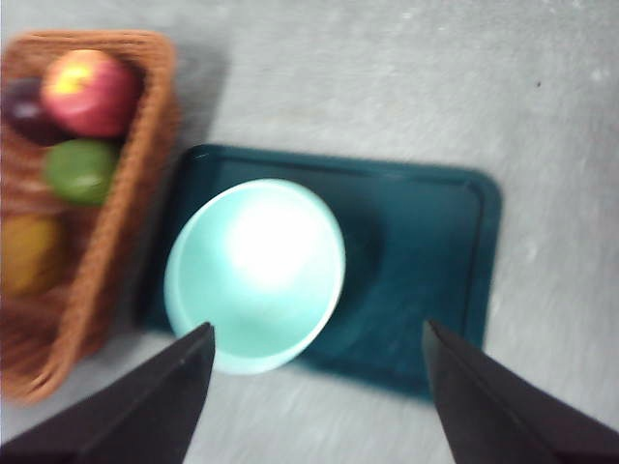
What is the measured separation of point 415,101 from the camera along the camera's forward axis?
34.6cm

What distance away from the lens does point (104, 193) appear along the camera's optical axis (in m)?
0.351

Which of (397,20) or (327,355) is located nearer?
(327,355)

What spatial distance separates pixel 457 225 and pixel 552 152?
0.084 metres

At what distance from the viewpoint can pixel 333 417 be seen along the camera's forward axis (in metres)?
0.302

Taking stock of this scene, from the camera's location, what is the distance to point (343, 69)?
0.371m

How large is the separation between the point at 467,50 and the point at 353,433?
29.9cm

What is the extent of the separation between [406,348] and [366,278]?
0.056 metres

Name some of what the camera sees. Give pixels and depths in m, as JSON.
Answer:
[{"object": "bowl", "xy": [253, 272], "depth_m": 0.335}]

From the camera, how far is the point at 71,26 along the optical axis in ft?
1.558

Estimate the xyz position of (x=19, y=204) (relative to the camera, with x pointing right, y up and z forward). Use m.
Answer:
(-0.280, 0.025, 0.413)

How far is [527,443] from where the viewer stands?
0.071 meters

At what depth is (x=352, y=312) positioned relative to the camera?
31.5 cm

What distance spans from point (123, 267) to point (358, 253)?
7.70 inches

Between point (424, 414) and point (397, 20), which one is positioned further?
point (397, 20)

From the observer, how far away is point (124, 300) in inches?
14.53

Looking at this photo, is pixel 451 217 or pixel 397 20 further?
pixel 397 20

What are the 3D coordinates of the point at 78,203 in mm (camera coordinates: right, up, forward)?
(-193, 22, 356)
